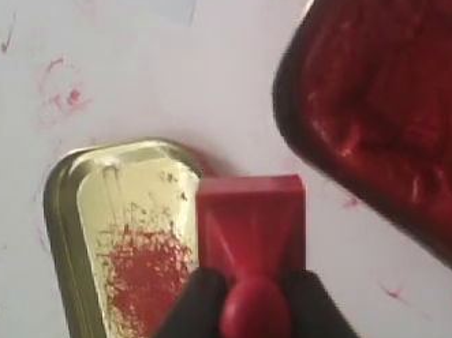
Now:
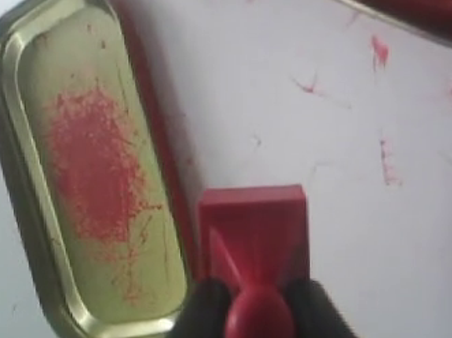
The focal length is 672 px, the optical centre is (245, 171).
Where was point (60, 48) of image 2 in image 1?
[134, 185]
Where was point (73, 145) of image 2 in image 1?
[136, 273]
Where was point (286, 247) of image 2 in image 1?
moved
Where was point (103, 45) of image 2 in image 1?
[183, 196]
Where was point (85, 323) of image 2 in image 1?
out of view
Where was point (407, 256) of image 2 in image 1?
out of view
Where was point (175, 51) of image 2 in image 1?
hidden
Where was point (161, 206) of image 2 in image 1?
out of view
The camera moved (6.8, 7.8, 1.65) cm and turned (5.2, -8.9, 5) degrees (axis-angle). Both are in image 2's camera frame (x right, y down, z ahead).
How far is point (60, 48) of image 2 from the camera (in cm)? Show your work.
In image 1: (134, 185)
Lens distortion: small
With the camera's turn undone = (134, 185) rotated by (-5.2, 8.9, -5) degrees = (243, 251)
Disparity in y = 251 − 48 = 203 px
Pixels from centre = 251 − 171 = 80 px
Depth = (focal length × move down − pixels from centre × move ahead) ÷ disparity = (672 × 7.8 − 80 × 1.65) ÷ 203 = (5241.6 − 132) ÷ 203 = 5109.6 ÷ 203 = 25.2 cm
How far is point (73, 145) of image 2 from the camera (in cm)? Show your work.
In image 1: (136, 273)
Lens distortion: small
With the camera's turn undone = (136, 273) rotated by (-5.2, 8.9, -5) degrees = (252, 340)
Disparity in y = 340 − 145 = 195 px
Pixels from centre = 340 − 171 = 169 px
Depth = (focal length × move down − pixels from centre × move ahead) ÷ disparity = (672 × 7.8 − 169 × 1.65) ÷ 195 = (5241.6 − 278.85) ÷ 195 = 4962.75 ÷ 195 = 25.4 cm
